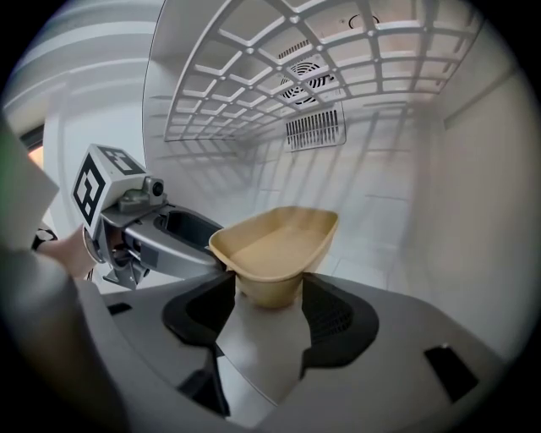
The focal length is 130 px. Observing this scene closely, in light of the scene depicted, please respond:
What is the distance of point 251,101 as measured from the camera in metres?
0.224

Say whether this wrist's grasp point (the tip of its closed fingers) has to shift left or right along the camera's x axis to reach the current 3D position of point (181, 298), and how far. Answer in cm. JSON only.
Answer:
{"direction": "left", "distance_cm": 3.6}

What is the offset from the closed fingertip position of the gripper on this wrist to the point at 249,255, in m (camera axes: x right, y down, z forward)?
(-0.018, -0.005, 0.032)

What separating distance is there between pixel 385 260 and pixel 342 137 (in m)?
0.191

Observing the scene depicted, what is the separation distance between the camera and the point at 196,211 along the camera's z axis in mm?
237

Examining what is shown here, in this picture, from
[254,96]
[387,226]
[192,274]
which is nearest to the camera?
[192,274]

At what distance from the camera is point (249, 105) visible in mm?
129

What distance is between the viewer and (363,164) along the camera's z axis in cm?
14.2

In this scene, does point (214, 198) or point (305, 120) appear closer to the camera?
point (305, 120)

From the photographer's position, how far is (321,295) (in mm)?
67

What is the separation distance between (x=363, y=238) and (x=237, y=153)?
1.009ft

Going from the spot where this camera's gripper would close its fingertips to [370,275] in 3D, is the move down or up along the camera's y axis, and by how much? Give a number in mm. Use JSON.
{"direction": "down", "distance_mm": 48}

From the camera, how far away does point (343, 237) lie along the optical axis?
7.45 inches

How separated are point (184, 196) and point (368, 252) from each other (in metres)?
0.333

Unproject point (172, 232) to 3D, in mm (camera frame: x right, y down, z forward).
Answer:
(-133, 25, 147)

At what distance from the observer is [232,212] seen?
0.976 feet

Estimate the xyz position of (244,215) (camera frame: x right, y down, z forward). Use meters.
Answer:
(-0.069, 0.004, 0.322)

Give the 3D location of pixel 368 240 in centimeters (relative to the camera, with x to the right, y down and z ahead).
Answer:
(14.4, 4.0, 16.3)

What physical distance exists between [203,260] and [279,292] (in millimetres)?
65

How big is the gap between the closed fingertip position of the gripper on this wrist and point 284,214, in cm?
9.8

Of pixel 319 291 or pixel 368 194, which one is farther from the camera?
pixel 368 194

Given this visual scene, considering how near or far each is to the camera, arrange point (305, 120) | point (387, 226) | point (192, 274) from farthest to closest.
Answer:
1. point (305, 120)
2. point (387, 226)
3. point (192, 274)

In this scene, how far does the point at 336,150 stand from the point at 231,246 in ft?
0.620

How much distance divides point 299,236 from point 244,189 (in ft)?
0.660

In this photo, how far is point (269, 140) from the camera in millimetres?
234

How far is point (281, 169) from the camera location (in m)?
0.236

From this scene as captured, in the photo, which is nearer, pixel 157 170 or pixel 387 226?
pixel 387 226
